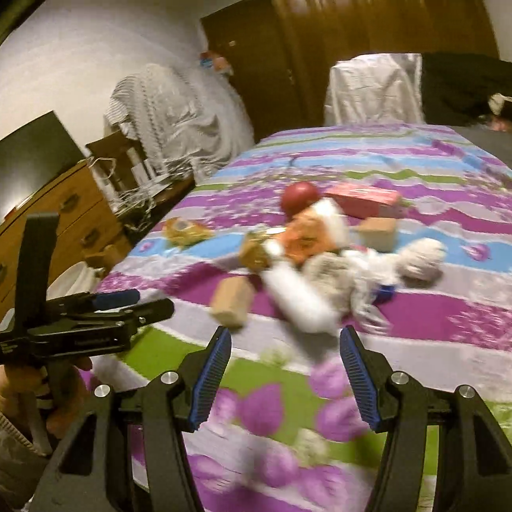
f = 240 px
| lens-to-striped bedspread at (275, 427) distance | 0.148 m |
| the gold wrapper at (183, 233) width (real) | 0.047 m |
| the gold wrapper at (183, 233) depth (from camera) | 0.395 m |
